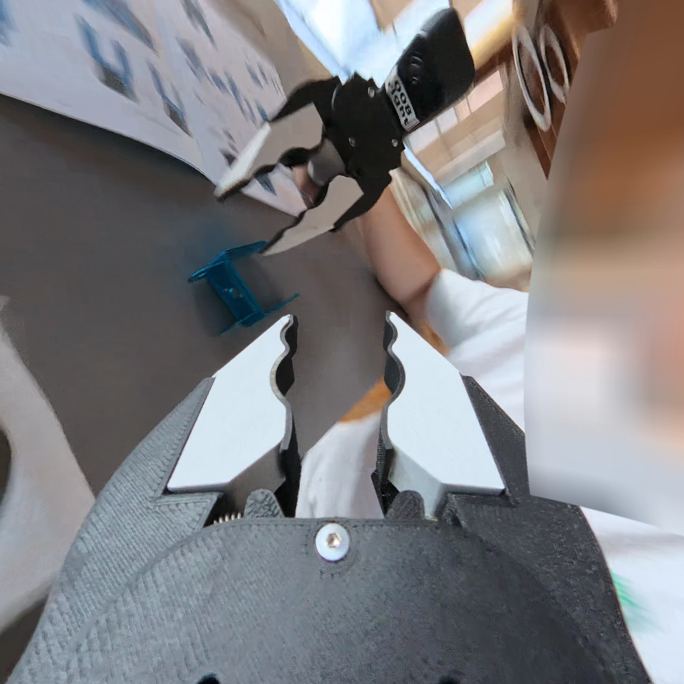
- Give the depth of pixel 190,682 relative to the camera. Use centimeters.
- Estimated at 3.7cm.
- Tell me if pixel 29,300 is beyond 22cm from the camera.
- no
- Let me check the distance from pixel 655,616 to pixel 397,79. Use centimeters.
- Around 37.4cm, point to point.
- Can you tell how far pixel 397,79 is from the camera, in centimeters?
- Somewhere near 20.9cm.
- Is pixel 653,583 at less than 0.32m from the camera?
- yes
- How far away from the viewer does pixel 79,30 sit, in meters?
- Roughly 0.194m from the viewpoint.
